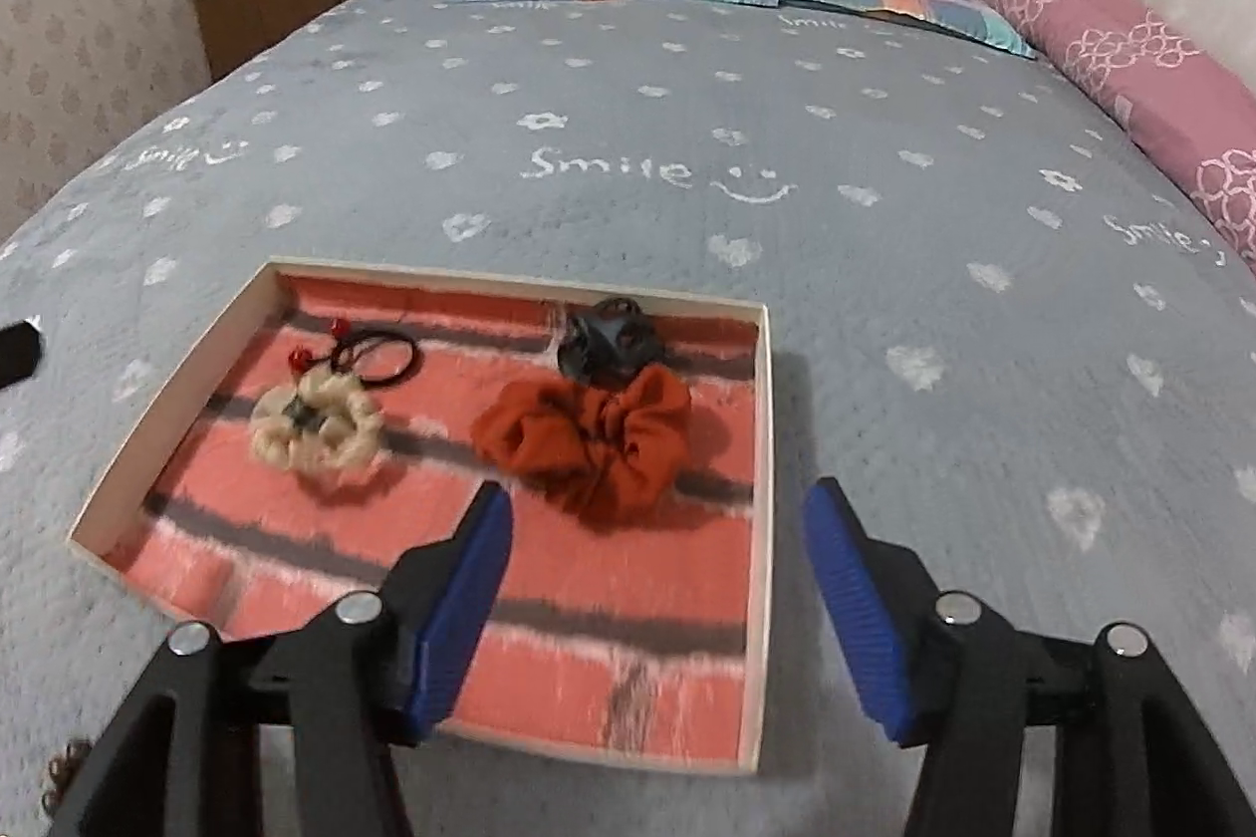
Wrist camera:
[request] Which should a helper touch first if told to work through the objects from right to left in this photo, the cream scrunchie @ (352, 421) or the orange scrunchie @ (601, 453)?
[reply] the orange scrunchie
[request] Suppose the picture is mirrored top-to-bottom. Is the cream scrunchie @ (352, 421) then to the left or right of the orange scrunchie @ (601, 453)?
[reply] left
